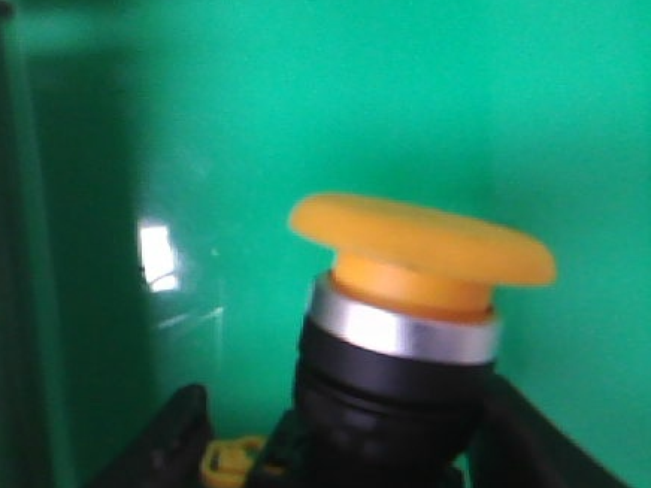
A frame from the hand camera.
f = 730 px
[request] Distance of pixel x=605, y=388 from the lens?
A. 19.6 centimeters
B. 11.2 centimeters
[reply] A
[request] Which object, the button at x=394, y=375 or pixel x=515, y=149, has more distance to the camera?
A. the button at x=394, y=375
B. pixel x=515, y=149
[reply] B
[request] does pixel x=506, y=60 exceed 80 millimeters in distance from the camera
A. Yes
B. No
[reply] A
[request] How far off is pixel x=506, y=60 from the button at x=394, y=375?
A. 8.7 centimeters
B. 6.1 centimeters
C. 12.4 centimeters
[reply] C
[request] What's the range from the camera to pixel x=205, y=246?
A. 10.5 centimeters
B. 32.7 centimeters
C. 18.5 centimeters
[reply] C
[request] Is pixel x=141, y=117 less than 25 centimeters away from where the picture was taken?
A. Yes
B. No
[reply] A
